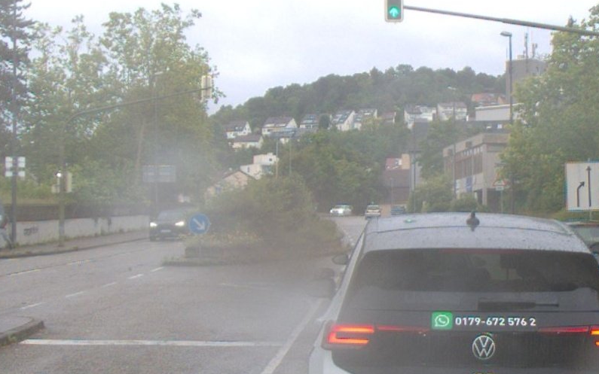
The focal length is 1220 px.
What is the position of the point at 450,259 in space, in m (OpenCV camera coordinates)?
(0.73, 0.33, 5.83)

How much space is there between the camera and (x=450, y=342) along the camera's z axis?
19.0ft

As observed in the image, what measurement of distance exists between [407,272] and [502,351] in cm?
64

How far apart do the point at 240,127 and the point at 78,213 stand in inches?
1095

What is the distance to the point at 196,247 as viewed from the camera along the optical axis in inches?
1418

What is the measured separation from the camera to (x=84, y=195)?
6622 centimetres

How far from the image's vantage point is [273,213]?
3830 cm

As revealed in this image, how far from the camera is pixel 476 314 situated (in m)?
5.79

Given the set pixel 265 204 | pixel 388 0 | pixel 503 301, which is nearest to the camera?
pixel 503 301

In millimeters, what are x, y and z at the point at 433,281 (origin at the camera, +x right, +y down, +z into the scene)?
(650, 439, 5865)

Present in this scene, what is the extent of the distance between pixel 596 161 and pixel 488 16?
12.6 m

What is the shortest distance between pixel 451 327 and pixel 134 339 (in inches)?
397

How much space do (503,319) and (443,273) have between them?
36cm

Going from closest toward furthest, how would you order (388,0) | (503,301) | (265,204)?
(503,301), (388,0), (265,204)

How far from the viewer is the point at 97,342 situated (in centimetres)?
1514

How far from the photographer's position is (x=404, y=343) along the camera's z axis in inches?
227

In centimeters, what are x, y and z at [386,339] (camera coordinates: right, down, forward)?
(42, 70, 579)

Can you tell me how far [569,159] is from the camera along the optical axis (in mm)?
48763

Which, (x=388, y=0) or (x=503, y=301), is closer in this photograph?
(x=503, y=301)

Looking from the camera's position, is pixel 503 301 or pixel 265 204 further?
pixel 265 204

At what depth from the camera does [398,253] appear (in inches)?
241

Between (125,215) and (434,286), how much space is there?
6819 centimetres
